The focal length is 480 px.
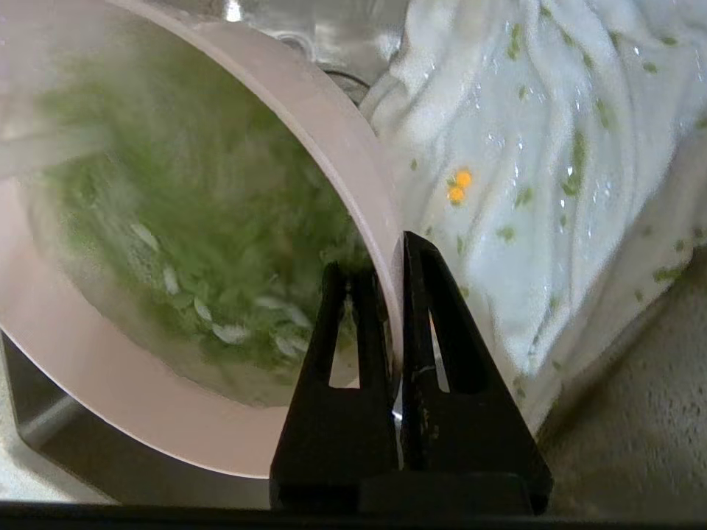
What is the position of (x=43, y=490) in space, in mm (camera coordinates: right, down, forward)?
(-250, 182, 373)

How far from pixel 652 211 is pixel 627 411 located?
0.14 metres

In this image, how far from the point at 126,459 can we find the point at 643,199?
0.43m

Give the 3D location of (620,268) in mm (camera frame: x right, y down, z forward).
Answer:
(189, 2, 341)

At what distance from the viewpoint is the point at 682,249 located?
12.57 inches

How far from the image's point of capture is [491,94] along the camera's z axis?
1.049ft

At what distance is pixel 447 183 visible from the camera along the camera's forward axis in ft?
1.14

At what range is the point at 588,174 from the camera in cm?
32.7

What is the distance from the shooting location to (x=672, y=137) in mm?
315

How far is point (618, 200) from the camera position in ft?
1.08

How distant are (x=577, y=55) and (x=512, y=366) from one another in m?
0.23

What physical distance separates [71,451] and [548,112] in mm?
438

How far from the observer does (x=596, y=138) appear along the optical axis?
320mm

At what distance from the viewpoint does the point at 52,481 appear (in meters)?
0.36
